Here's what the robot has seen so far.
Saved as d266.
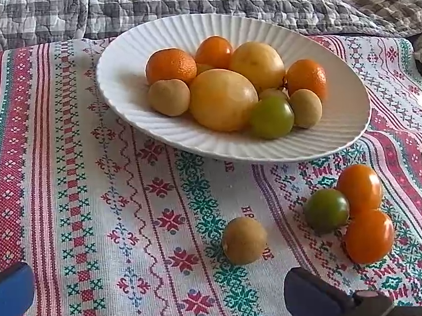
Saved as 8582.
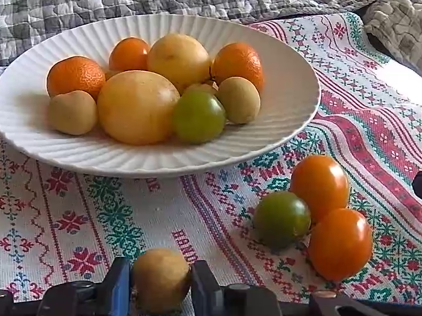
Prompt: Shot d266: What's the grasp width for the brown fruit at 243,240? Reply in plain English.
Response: A grasp on the brown fruit at 243,240 requires a jaw opening of about 2.5 centimetres.

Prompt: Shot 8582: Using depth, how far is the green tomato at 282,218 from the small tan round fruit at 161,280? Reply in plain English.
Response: Between the green tomato at 282,218 and the small tan round fruit at 161,280, the distance is 6.9 centimetres.

